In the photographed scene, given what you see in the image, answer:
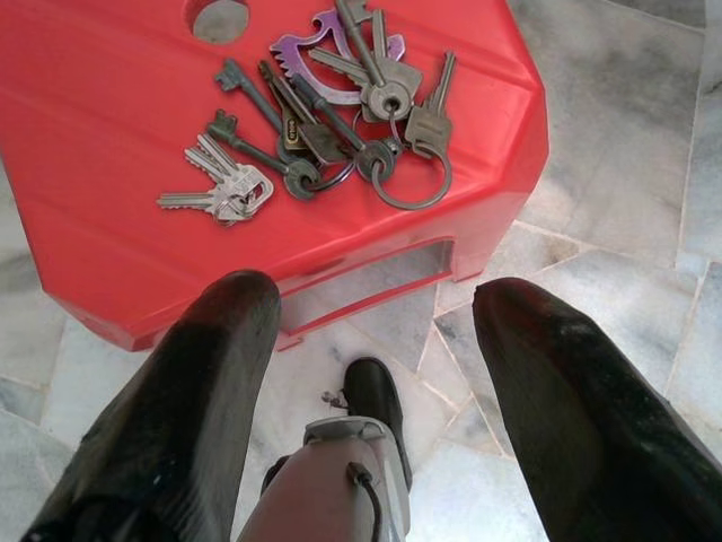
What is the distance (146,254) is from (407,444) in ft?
1.67

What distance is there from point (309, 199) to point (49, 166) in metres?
0.14

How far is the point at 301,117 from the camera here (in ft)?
0.70

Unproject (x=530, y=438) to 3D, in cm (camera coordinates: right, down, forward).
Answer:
(2.9, 3.0, 7.8)

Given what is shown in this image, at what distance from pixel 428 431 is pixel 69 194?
1.759ft

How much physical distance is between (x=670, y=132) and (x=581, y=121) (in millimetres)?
122

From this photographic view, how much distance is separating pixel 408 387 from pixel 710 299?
16.74 inches

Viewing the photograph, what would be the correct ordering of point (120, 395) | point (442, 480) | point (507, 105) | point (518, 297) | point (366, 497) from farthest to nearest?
1. point (442, 480)
2. point (366, 497)
3. point (507, 105)
4. point (518, 297)
5. point (120, 395)

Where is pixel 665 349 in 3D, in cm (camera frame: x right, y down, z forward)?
(41.5, 11.7, 61.6)

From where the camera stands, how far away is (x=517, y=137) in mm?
215

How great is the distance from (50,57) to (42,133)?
0.134ft

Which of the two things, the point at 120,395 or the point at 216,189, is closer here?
the point at 120,395

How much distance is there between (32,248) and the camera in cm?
23.7

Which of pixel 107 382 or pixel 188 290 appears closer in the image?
pixel 188 290

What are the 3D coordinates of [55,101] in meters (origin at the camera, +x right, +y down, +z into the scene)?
(-0.159, -0.085, 0.240)

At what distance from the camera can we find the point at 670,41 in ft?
2.10

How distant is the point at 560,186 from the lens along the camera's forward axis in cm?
64.1

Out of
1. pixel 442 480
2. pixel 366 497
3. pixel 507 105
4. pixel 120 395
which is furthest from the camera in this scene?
pixel 442 480

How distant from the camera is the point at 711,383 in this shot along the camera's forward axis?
610mm

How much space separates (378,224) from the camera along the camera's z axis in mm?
211

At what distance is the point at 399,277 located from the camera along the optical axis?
649 mm

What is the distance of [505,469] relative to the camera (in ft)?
2.02

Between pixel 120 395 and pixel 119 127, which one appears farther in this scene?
pixel 119 127
